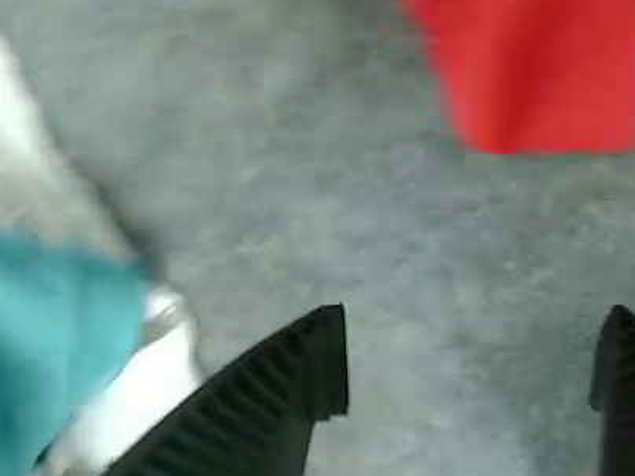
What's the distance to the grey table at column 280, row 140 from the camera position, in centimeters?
23 centimeters

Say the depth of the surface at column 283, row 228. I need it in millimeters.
239 millimeters

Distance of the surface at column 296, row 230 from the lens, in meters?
0.24 meters

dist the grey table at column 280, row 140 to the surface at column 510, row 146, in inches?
3 inches

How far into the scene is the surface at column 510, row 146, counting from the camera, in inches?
8 inches

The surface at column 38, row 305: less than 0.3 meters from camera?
yes

